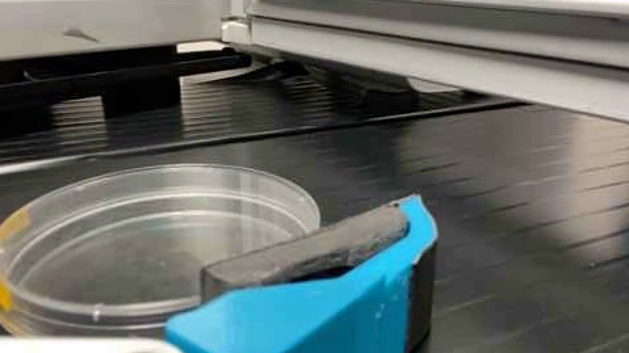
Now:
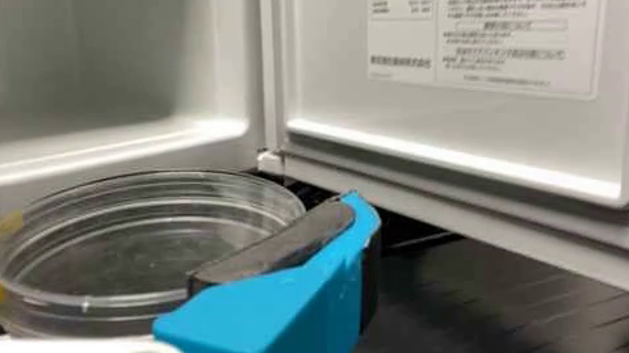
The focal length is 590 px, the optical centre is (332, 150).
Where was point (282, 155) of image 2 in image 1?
[250, 19]
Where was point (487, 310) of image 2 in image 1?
[479, 169]
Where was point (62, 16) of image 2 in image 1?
out of view
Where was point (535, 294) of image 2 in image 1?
[532, 156]
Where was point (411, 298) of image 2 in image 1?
[392, 158]
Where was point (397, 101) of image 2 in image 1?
out of view
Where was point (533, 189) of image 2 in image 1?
[544, 13]
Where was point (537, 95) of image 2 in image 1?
out of view
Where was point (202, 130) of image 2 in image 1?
out of view
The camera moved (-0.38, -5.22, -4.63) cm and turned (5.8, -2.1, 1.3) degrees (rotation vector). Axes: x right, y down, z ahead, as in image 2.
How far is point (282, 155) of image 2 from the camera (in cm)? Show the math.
Match in image 1: (250, 19)
Lens distortion: small
Without the rotation = (250, 19) rotated by (-5.8, 2.1, -1.3) degrees = (271, 83)
Disparity in y = 83 - 155 = -72 px
Pixels from centre = 83 - 150 = -67 px
Depth = (focal length × move down - pixels from centre × move ahead) / disparity = (590 × (-5.22) - (-67) × (-4.63)) / (-72) = (-3079.8 - 310.21) / (-72) = -3390.01 / (-72) = 47.1 cm
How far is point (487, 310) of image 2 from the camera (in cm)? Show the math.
Match in image 1: (479, 169)
Lens distortion: small
Without the rotation = (479, 169) rotated by (-5.8, 2.1, -1.3) degrees = (505, 226)
Disparity in y = 226 - 310 = -84 px
Pixels from centre = 226 - 150 = 76 px
Depth = (focal length × move down - pixels from centre × move ahead) / disparity = (590 × (-5.22) - 76 × (-4.63)) / (-84) = (-3079.8 - (-351.88)) / (-84) = -2727.92 / (-84) = 32.5 cm
